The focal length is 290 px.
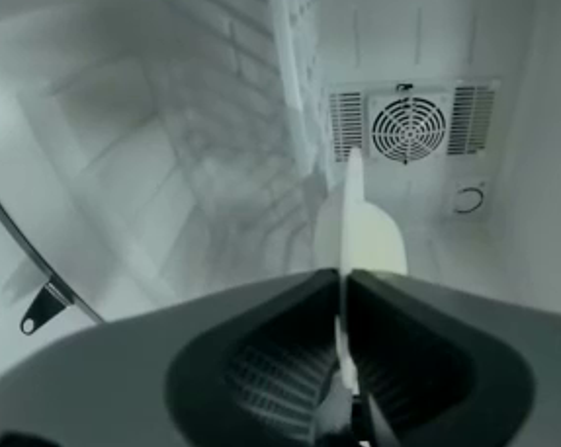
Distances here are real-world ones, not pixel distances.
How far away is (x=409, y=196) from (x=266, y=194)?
0.604 ft

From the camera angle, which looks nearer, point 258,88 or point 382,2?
point 382,2

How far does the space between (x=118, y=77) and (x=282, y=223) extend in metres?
0.28

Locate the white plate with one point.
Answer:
[366, 239]

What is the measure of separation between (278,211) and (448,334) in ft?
1.15

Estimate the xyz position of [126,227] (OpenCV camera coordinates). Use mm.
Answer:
(-129, 8, 249)

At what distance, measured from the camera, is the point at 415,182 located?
338 mm

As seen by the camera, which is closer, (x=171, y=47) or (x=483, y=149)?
(x=171, y=47)

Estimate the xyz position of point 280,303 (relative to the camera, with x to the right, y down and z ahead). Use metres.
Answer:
(0.000, 0.024, 0.092)

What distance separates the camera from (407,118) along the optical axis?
0.868ft

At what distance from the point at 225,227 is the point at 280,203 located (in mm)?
89

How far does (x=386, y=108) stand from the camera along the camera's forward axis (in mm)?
264

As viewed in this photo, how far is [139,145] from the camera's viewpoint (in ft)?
0.83

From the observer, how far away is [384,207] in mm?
377

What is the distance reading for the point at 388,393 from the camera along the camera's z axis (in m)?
0.10

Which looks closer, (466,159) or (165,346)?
(165,346)

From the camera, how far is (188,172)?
33.8cm

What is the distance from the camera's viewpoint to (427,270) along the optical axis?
35.8 cm
